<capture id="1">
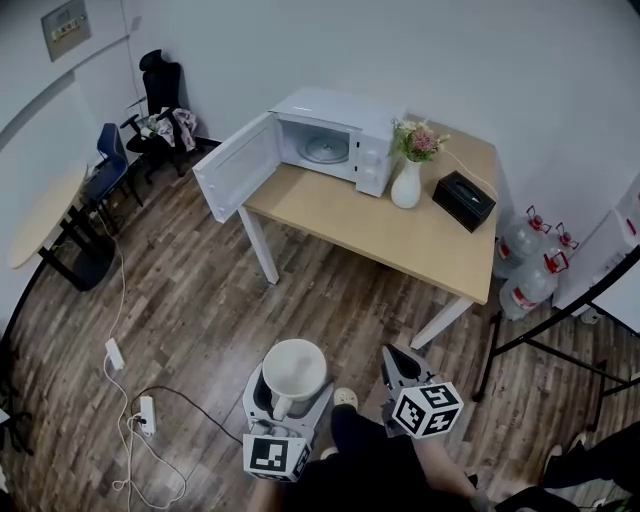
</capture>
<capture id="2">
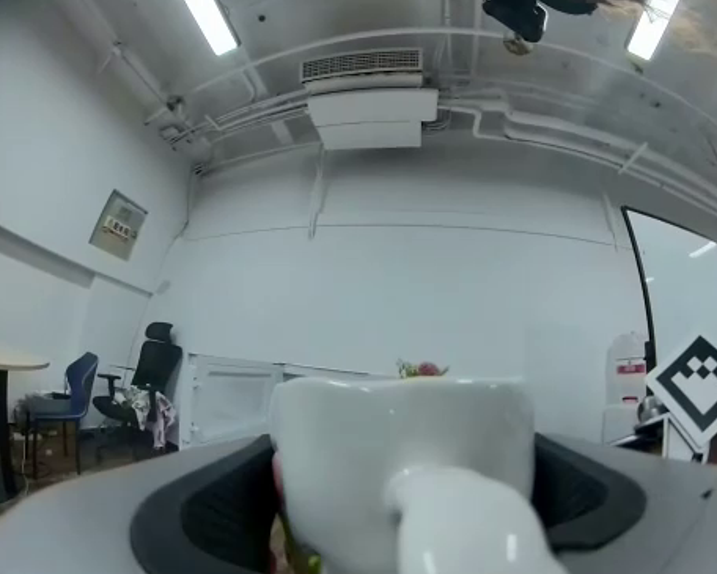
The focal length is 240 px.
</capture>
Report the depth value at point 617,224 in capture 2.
Approx. 1.41m.
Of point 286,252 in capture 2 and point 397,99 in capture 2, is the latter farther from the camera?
No.
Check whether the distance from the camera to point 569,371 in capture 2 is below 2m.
Yes.
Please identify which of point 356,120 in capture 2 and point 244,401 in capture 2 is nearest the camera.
Point 244,401 in capture 2.
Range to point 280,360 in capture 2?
Approx. 1.77m.
